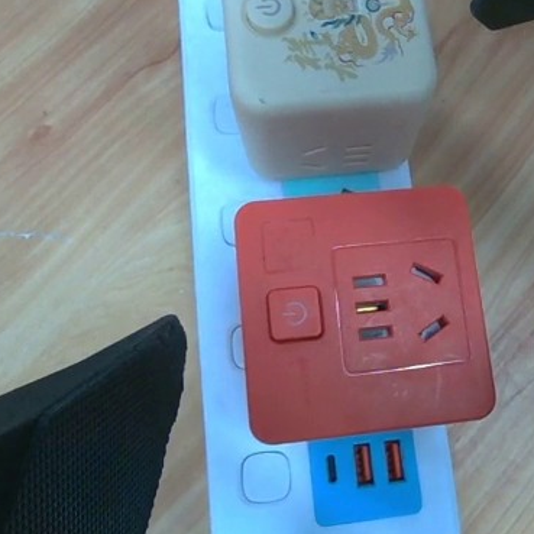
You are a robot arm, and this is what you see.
[request] With scissors working down from the picture's top, which of the white square adapter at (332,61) or the red plug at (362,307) do they reach first?
[reply] the white square adapter
[request] In a Cartesian frame with y pointing up over the image, would subtracting the y of the red plug from the y of the white square adapter give a positive or negative number?
[reply] positive
[request] Suppose two grippers wait at opposite side edges of the image. Which one, left or right, has the shorter reach to the red plug?
[reply] right
[request] Compared with the spot now at the image centre, does the red plug slip out of the picture later or earlier when the camera turns right?
[reply] later
